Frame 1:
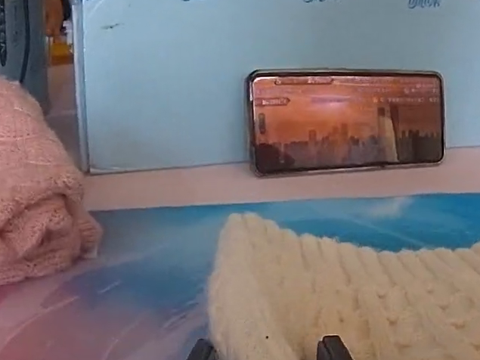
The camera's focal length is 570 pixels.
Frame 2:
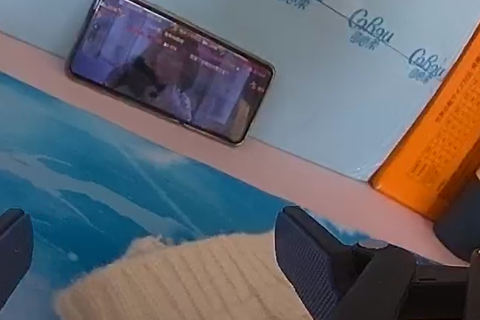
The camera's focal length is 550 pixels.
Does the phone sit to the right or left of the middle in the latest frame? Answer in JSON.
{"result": "left"}
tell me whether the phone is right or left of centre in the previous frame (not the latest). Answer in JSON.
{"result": "right"}
